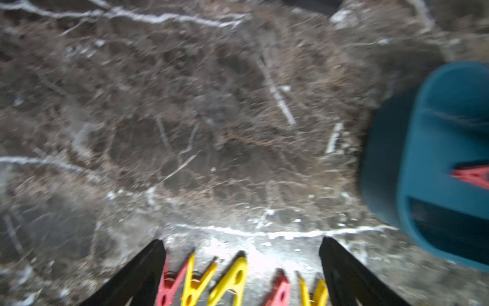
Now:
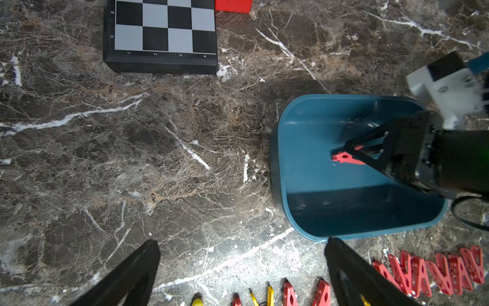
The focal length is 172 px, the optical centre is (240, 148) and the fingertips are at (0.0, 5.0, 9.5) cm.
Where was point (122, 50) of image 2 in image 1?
out of view
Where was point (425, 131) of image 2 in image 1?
out of view
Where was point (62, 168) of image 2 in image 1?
[147, 68]
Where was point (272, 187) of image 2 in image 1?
[361, 171]
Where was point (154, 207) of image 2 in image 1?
[224, 143]
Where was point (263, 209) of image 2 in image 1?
[339, 192]
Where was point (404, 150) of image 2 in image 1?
out of view
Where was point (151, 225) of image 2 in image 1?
[217, 161]
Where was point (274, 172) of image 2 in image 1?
[375, 156]
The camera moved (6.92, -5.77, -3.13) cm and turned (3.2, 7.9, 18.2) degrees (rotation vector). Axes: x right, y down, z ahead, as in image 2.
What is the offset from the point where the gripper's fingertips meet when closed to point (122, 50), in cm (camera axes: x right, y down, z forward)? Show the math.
Same point in image 1: out of view, so can't triangulate
Estimated depth ~ 21.7 cm
Right of the camera ~ -14.9 cm
Down from the camera ~ -11.7 cm
From the fingertips = (right, down, depth) - fingertips = (-14.9, -11.7, 21.7) - (0.0, 5.0, 9.5) = (-14.9, -16.7, 12.2) cm
Between the fingers? no
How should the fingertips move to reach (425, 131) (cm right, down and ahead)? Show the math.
Same point in image 1: out of view, so can't triangulate
Estimated depth ~ 16.8 cm
Right of the camera ~ 18.3 cm
Down from the camera ~ -1.5 cm
From the fingertips = (right, down, depth) - fingertips = (18.3, -1.5, 16.8) - (0.0, 5.0, 9.5) = (18.3, -6.5, 7.3) cm
Between the fingers? no
